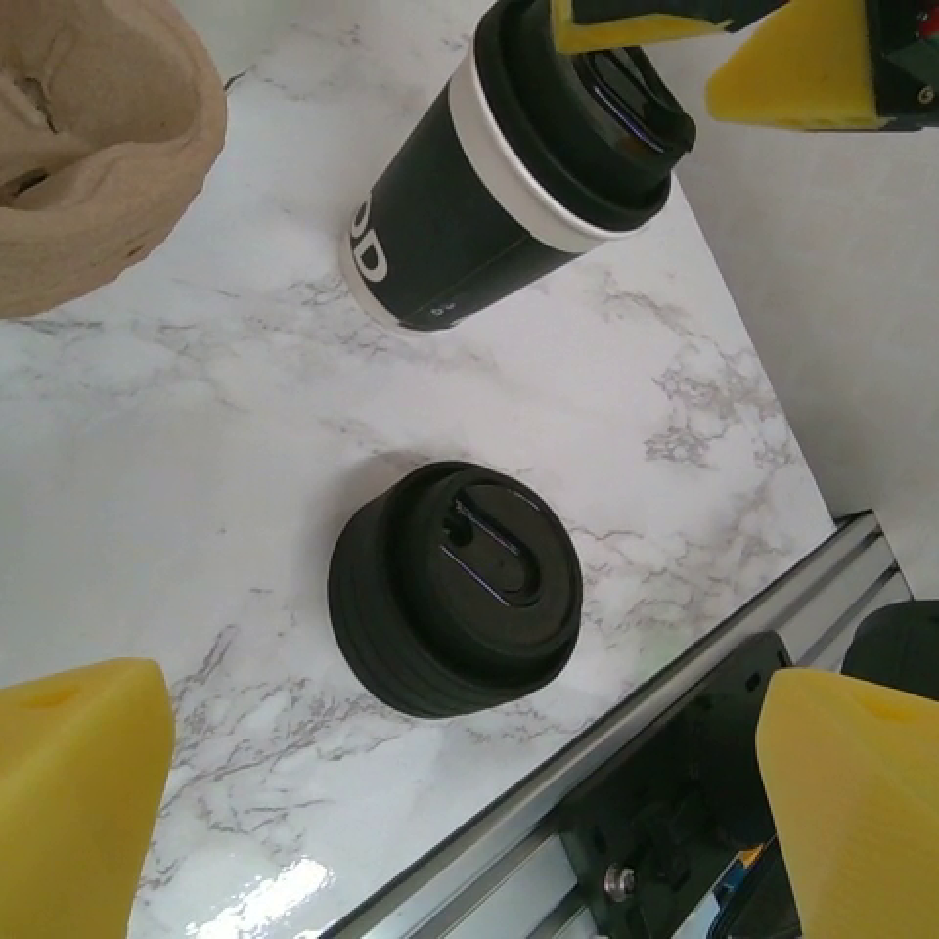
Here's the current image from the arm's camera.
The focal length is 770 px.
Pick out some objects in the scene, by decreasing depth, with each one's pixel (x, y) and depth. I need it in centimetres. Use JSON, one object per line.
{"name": "black plastic cup lid", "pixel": [458, 589], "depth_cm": 24.8}
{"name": "black paper coffee cup", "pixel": [531, 159], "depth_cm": 24.1}
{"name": "black plastic cup lid", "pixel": [601, 134], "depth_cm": 23.8}

